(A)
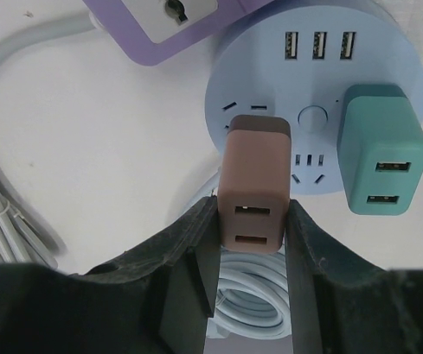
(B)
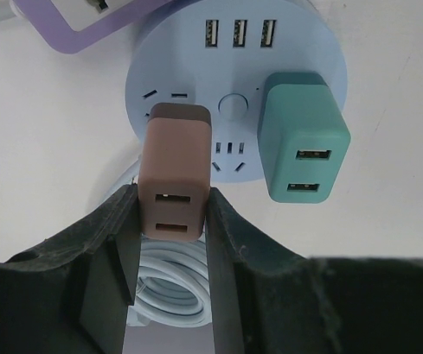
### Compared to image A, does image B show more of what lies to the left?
No.

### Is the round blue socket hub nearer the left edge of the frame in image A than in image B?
No.

